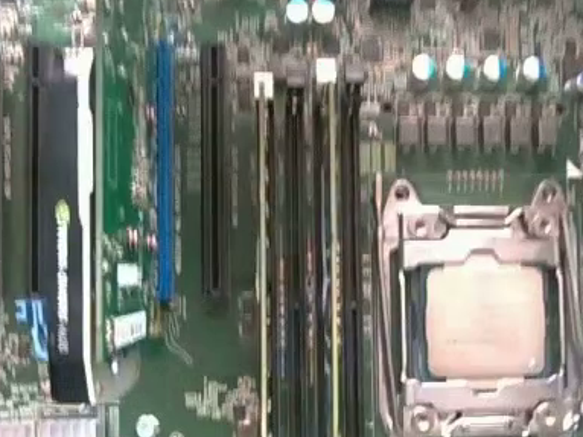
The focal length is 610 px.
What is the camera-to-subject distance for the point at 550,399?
0.210 metres

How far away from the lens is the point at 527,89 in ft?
0.745

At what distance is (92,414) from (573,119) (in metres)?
0.208

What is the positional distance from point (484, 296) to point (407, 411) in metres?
0.050

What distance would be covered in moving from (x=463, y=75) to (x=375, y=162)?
0.046 meters

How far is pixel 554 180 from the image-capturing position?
8.81 inches

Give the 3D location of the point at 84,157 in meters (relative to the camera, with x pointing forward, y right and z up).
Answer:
(0.152, -0.051, 0.015)

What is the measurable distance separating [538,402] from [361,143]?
11.4 centimetres

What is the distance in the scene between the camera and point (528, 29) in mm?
230

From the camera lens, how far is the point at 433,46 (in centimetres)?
22.9

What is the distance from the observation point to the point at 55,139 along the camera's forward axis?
15.3 centimetres

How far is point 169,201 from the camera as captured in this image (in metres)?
0.217

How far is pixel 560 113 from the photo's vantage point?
0.744ft

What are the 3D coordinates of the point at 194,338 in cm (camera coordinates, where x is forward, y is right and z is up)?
(21.7, -3.5, -4.3)
